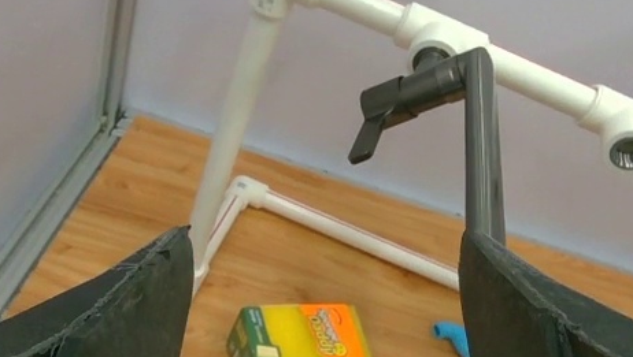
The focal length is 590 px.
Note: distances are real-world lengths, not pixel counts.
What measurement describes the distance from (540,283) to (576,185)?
883mm

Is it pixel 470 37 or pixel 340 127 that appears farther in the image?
pixel 340 127

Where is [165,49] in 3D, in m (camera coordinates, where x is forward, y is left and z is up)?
(0.844, 0.215, 0.183)

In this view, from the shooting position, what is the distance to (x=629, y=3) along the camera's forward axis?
0.737 m

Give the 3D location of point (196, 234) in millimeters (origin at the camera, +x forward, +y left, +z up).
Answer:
(592, 119, -56)

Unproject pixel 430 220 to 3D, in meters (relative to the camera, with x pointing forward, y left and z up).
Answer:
(0.906, -0.176, -0.065)

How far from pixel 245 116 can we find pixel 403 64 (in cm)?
37.4

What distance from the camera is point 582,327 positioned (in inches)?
3.41

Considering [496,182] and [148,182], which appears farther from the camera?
[148,182]

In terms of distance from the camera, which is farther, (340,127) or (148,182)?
(340,127)

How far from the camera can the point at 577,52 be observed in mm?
783

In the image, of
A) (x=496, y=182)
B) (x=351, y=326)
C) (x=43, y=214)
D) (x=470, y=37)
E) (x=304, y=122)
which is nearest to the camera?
(x=496, y=182)

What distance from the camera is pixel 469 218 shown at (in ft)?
0.896

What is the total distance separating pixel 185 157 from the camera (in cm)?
83.8

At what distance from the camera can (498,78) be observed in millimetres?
416

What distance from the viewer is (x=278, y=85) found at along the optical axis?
33.87 inches

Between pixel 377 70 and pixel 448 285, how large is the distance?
12.32 inches

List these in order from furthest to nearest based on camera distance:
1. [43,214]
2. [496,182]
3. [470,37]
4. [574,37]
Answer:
[574,37] → [43,214] → [470,37] → [496,182]

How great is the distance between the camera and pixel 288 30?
809 mm

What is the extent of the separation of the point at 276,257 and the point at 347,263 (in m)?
0.098

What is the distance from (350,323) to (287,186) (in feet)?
0.956

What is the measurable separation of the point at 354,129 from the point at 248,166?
0.168 meters

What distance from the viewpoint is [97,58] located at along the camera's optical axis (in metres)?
0.798
